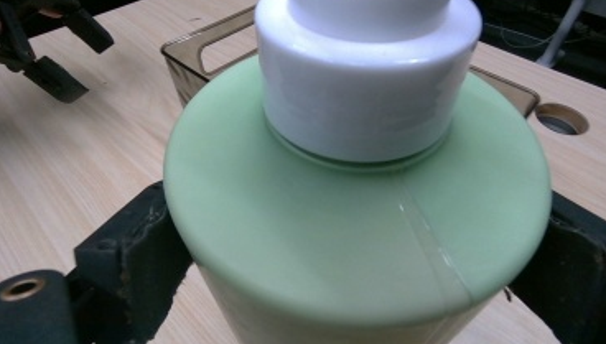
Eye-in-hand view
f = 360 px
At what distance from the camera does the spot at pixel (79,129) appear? Roughly 34.6 cm
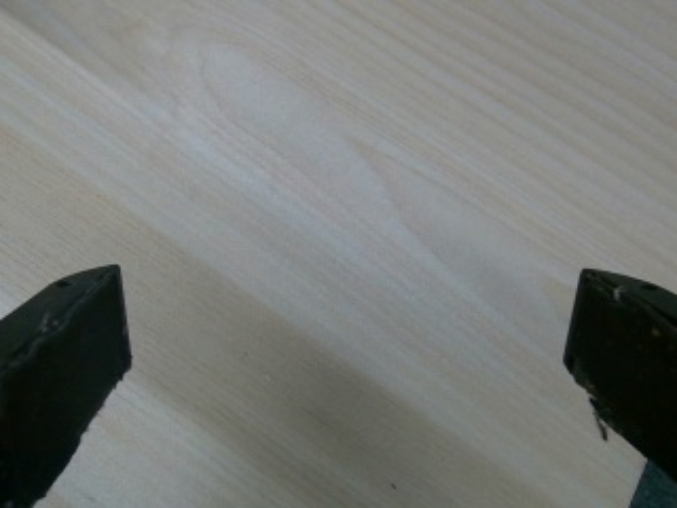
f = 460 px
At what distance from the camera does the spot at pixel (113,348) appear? Roughly 8.2 cm
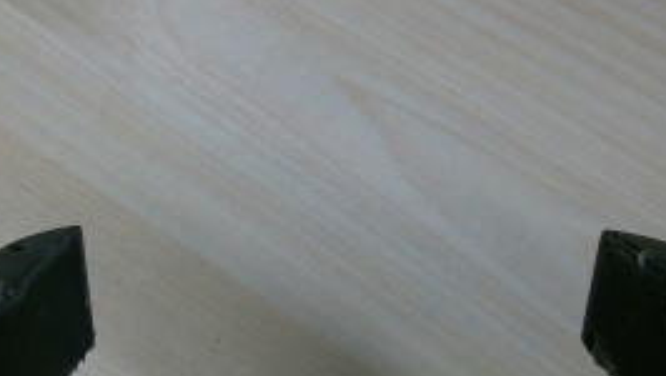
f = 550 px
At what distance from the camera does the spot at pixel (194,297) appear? Roughly 14.9 cm
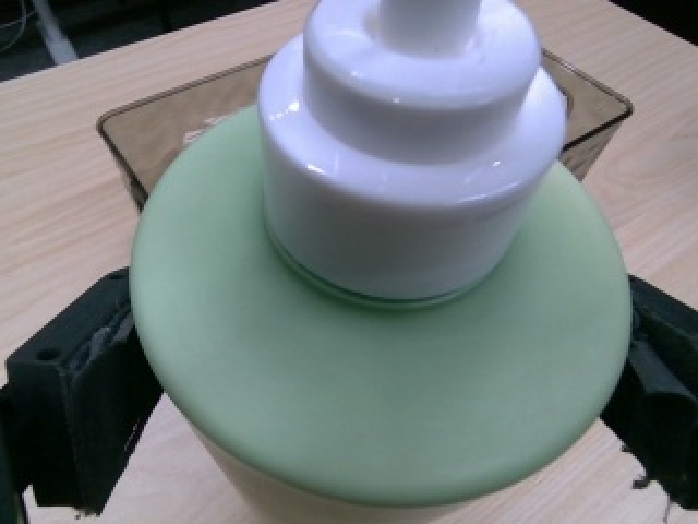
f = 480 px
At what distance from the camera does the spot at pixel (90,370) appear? Roughly 6.3 cm
